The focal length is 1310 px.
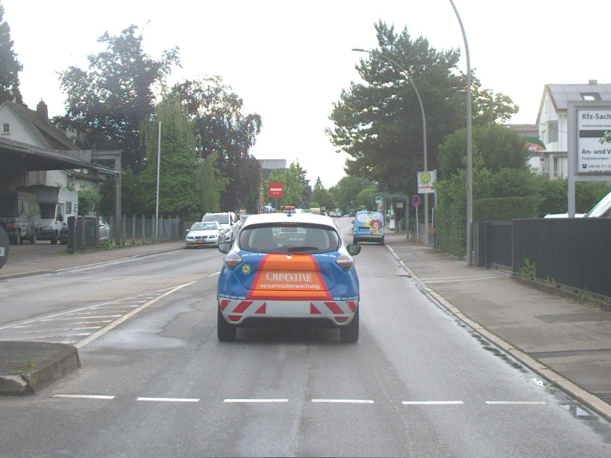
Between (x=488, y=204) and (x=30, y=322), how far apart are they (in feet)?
87.9

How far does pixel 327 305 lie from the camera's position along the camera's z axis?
48.3 feet

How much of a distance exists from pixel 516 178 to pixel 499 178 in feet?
1.88

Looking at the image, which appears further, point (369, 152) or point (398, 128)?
point (369, 152)

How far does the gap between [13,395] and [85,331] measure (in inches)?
275

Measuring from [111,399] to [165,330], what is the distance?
6.76 meters

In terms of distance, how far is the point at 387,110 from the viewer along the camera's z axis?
77853 mm

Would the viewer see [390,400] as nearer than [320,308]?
Yes

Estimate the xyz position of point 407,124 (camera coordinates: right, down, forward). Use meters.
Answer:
(5.91, -6.05, 76.04)

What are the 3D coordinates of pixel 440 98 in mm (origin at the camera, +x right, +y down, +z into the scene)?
(7544, -7259, 73319)

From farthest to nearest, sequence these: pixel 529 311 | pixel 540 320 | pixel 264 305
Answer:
pixel 529 311, pixel 540 320, pixel 264 305

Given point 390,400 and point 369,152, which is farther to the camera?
point 369,152

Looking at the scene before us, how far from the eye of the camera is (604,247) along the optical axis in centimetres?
2102

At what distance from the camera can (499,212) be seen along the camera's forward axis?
143ft

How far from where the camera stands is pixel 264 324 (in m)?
14.7

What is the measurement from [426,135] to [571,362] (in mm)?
64723

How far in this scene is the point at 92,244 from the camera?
5394 cm

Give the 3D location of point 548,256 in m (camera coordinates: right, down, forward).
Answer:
(4.92, 0.55, 26.52)

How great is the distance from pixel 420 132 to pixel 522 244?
4770cm

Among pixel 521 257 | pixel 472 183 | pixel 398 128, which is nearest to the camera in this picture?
pixel 521 257

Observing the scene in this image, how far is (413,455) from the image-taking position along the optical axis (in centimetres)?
857

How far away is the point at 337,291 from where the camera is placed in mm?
14743

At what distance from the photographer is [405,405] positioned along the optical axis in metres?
11.0
